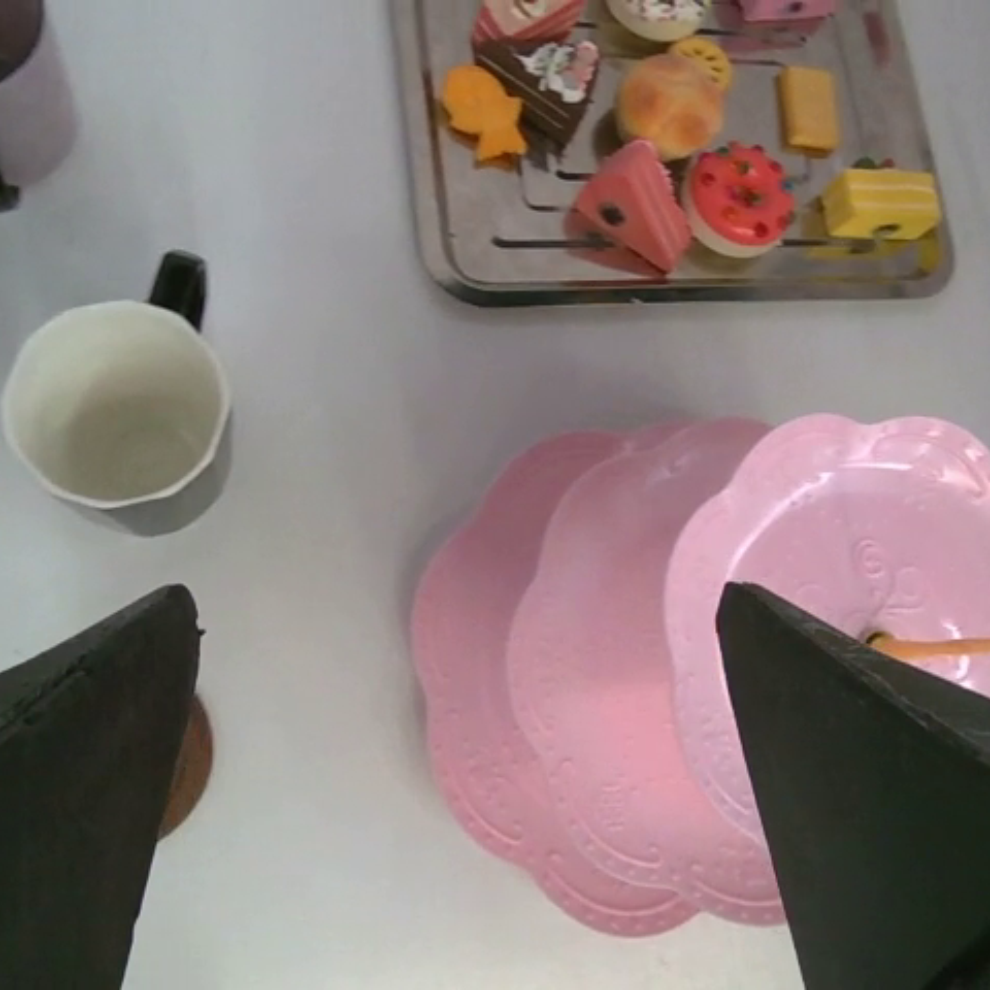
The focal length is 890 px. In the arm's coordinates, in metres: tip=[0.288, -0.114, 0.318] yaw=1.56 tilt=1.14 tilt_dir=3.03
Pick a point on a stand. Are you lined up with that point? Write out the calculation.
Stand: at (745, 661)
Going straight down, the gripper lands at: (336, 681)
Offset right in the picture ≈ 0.041 m
Offset up in the picture ≈ -0.011 m (as if seen from straight overhead; perspective puts the point's pixel above the landing spot)
Picture right, in the arm's axes = (cos(yaw), sin(yaw)) = (cos(1.56), sin(1.56)) = (0.011, 1.000)
Picture up, in the arm's axes = (-sin(yaw), cos(yaw)) = (-1.000, 0.011)
Move = offset right * picture right + offset up * picture up = 0.041 * (0.011, 1.000) + (-0.011) * (-1.000, 0.011) = (0.011, 0.041) m
Goal = tip + move = (0.288, -0.114) + (0.011, 0.041) = (0.299, -0.073) m
Distance to move = sqrt(0.011^2 + 0.041^2) = 0.042 m
Lined up (within 0.02 m)? 0.042 >= 0.02, so no
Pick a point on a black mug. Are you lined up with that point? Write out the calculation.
Black mug: at (116, 413)
Going straight down, the gripper lands at: (336, 681)
Offset right in the picture ≈ -0.110 m
Offset up in the picture ≈ 0.123 m
Picture right, in the arm's axes = (cos(yaw), sin(yaw)) = (cos(1.56), sin(1.56)) = (0.011, 1.000)
Picture up, in the arm's axes = (-sin(yaw), cos(yaw)) = (-1.000, 0.011)
Move = offset right * picture right + offset up * picture up = -0.110 * (0.011, 1.000) + 0.123 * (-1.000, 0.011) = (-0.124, -0.109) m
Goal = tip + move = (0.288, -0.114) + (-0.124, -0.109) = (0.164, -0.223) m
Distance to move = sqrt((-0.124)^2 + (-0.109)^2) = 0.165 m
Lined up (within 0.02 m)? 0.165 >= 0.02, so no
